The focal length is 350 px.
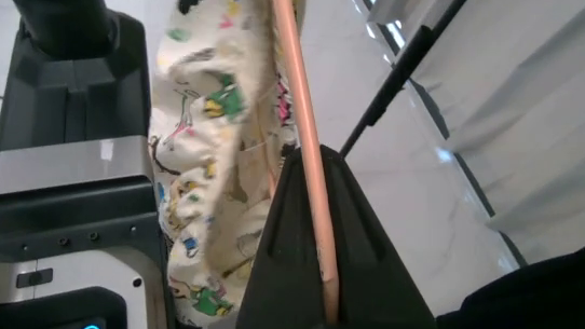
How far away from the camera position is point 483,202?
59.08 inches

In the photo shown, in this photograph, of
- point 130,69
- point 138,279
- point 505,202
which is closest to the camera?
point 138,279

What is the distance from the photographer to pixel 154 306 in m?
0.30

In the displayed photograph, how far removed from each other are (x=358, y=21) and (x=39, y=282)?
2.11 metres

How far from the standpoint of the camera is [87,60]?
39.7cm

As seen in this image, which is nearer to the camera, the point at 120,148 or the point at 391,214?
the point at 120,148

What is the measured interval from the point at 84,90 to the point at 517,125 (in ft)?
5.00

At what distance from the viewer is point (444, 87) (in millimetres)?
1729

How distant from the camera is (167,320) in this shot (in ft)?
1.03

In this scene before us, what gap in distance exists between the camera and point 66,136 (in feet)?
1.16

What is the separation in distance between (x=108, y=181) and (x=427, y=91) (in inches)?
68.82

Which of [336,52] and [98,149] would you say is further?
[336,52]

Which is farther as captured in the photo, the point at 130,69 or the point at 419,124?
the point at 419,124

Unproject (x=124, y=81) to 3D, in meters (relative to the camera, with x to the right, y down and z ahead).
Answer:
(-0.199, -0.098, 0.408)

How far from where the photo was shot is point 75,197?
0.33m

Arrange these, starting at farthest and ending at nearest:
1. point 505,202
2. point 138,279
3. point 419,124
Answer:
point 419,124 → point 505,202 → point 138,279

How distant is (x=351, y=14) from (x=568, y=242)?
1.57 metres

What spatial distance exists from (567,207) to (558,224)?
0.246 ft

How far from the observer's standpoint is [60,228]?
332mm

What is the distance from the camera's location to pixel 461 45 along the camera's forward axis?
1615 mm

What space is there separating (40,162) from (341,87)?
4.876 ft

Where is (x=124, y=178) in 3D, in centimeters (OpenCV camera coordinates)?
(-16.5, 1.4, 33.9)

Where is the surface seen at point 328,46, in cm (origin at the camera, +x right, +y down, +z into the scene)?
(19.0, -61.9, 185.1)
